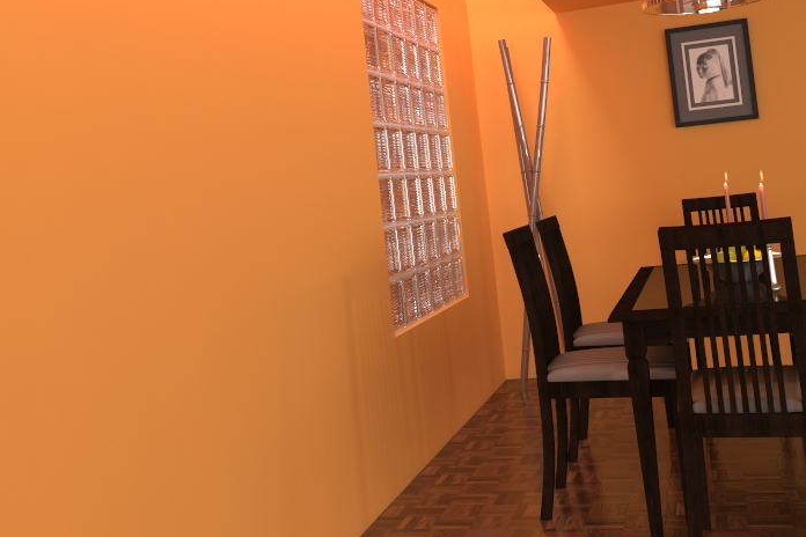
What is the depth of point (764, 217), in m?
2.778
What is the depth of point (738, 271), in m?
3.031
